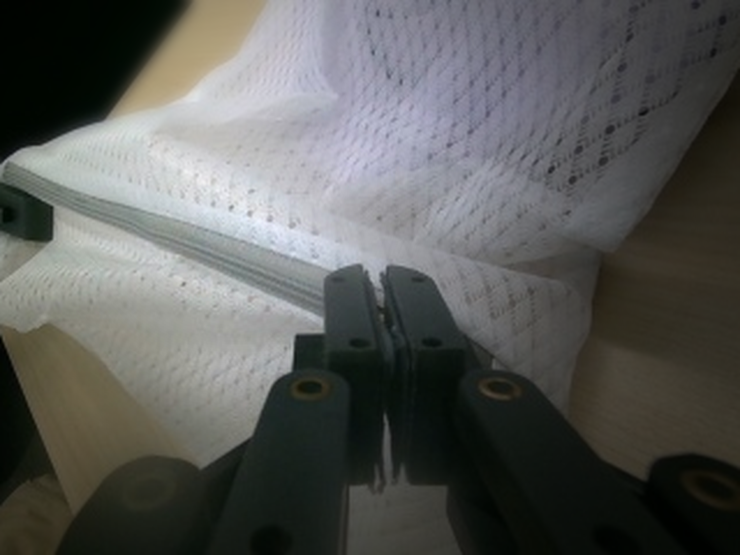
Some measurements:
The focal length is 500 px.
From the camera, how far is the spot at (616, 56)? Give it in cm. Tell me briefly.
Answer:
About 14.2cm.
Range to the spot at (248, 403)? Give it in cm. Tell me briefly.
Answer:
Somewhere near 16.0cm.
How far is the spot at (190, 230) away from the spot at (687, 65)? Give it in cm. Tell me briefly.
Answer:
It comes to 14.4cm.
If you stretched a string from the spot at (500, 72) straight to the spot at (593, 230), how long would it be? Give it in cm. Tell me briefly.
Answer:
I get 6.4cm.
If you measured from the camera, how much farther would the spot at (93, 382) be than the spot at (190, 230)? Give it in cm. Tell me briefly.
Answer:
The spot at (93, 382) is farther by 12.0cm.
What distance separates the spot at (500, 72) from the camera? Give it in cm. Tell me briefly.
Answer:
Around 16.7cm.
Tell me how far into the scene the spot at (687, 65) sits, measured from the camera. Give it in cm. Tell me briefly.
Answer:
Depth: 12.8cm.
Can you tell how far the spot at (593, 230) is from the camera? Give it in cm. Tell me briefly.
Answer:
The depth is 13.8cm.
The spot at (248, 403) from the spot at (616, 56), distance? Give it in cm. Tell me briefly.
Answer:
That's roughly 14.8cm.
